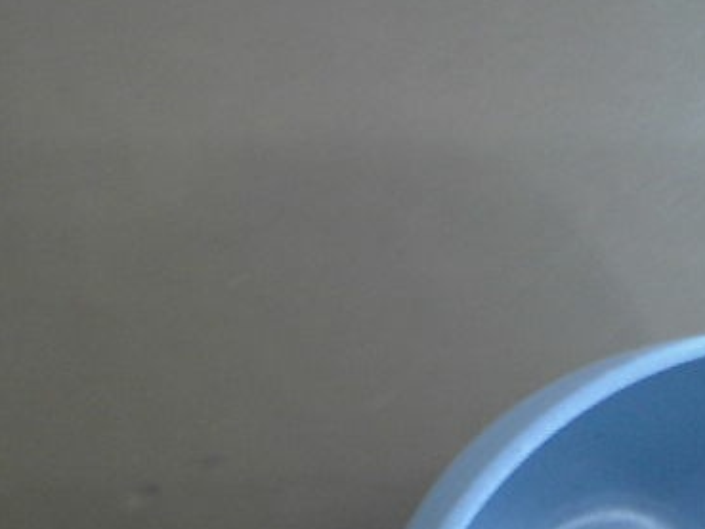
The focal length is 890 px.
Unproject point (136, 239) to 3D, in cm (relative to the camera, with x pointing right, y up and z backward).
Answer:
(-4.7, 0.5, -19.0)

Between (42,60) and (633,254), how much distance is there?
0.454 ft

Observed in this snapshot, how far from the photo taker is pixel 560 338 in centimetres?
20.6

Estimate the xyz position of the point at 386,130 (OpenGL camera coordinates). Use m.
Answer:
(0.008, 0.030, -0.198)

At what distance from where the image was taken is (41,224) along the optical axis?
187 mm

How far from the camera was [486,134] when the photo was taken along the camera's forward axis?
0.661ft

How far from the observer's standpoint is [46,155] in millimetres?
186

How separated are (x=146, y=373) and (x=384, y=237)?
60 mm

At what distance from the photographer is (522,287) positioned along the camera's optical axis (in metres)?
0.204

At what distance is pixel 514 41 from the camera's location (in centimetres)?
20.2

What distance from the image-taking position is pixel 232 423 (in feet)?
0.639

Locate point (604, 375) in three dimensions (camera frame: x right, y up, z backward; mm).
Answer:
(44, -19, -160)

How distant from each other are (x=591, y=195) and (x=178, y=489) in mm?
113

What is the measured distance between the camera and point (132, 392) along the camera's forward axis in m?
0.191

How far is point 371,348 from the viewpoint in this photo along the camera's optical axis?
0.199 meters

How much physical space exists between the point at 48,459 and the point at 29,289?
0.121ft

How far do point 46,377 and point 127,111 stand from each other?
0.060 meters

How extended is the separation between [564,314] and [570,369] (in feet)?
0.042
